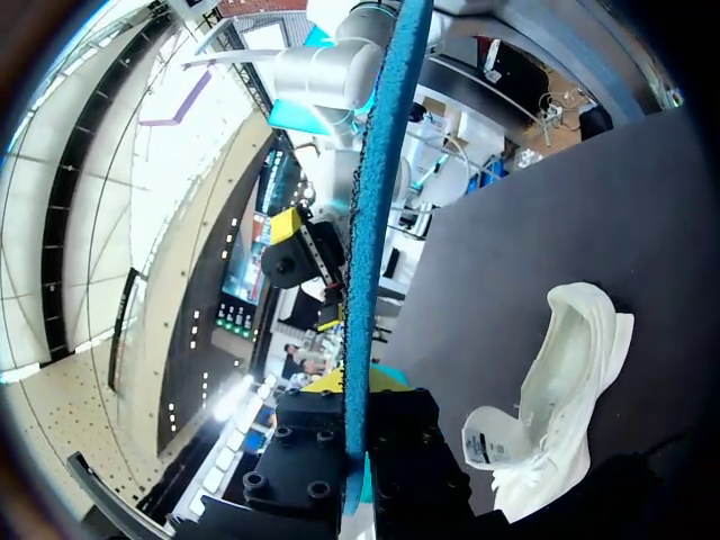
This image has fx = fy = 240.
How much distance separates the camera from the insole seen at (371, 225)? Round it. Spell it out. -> five centimetres
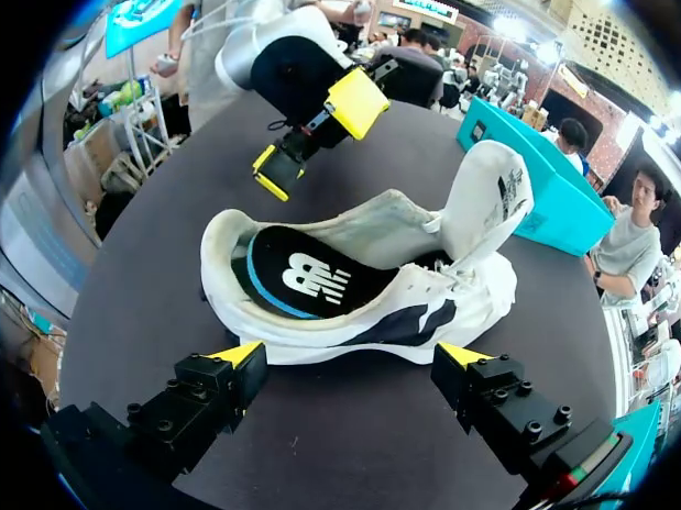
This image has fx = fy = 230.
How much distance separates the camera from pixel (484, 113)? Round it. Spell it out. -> thirty-eight centimetres
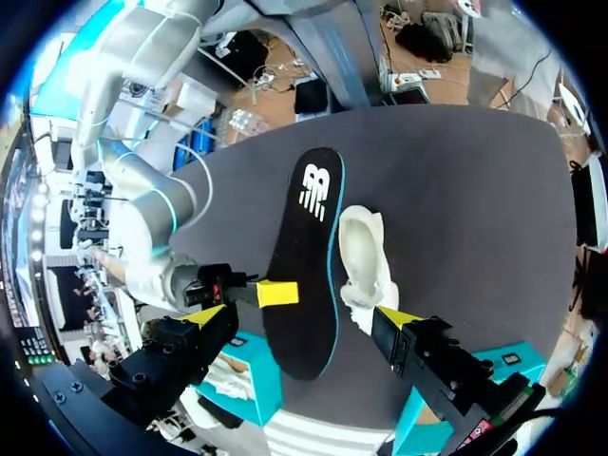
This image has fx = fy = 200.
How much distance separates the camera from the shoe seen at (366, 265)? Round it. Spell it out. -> thirty-eight centimetres
